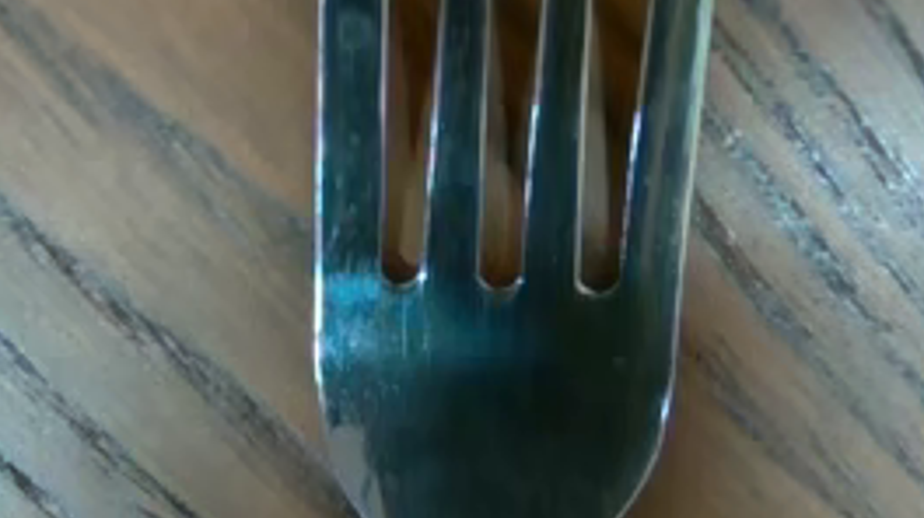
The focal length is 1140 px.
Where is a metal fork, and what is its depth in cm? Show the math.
Location: (491, 386)
Edge pixels: (321, 385), (667, 400)
Span in pixels = √((667 − 321)² + (400 − 385)²) = 346 px
Actual span ≈ 2.4 cm
Distance = focal length × actual span ÷ span in pixels = 1140 × 2.4 ÷ 346 = 7.9 cm
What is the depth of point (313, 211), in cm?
7.7
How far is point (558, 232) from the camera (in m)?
0.077
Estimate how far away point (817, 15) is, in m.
0.072
